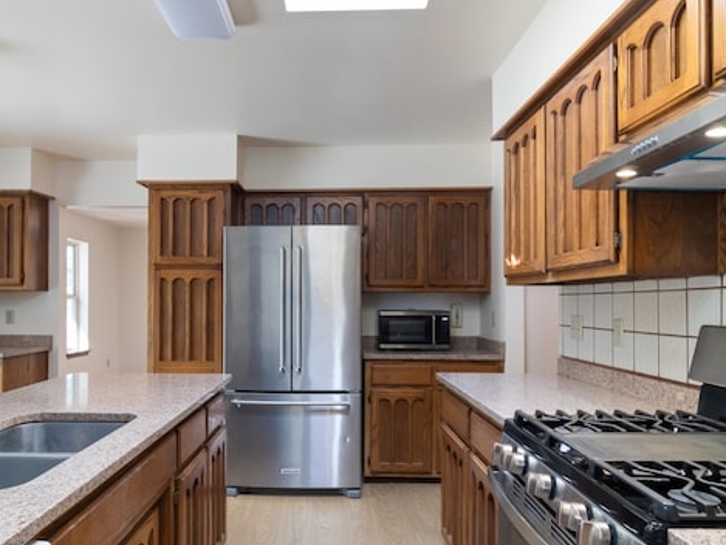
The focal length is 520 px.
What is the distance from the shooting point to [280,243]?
3353mm

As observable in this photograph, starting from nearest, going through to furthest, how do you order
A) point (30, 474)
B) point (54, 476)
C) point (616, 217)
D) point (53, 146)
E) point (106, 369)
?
1. point (54, 476)
2. point (30, 474)
3. point (616, 217)
4. point (53, 146)
5. point (106, 369)

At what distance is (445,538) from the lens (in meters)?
2.48

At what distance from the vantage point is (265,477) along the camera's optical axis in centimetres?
323

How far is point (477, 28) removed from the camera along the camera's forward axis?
240 cm

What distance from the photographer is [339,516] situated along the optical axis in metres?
2.97

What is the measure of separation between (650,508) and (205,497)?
1638 mm

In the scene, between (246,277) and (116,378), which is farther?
(246,277)

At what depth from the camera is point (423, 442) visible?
356 cm

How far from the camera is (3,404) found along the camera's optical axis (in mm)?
1632

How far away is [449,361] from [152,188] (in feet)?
7.90

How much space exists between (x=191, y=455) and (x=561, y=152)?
1.77m

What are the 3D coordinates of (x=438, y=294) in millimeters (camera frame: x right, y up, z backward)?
(597, -190, -4264)

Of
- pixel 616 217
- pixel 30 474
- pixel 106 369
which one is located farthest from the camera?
pixel 106 369

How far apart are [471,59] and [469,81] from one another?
10.2 inches

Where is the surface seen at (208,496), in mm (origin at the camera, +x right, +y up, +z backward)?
(-641, -927, -2045)

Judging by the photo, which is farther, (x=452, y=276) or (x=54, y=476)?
(x=452, y=276)

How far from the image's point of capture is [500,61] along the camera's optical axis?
2.71 meters

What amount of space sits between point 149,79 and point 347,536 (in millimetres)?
2666

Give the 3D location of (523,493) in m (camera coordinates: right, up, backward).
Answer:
(0.42, -0.58, -1.37)

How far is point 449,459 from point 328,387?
1.09m

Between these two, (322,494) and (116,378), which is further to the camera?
(322,494)

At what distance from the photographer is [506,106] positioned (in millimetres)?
2664
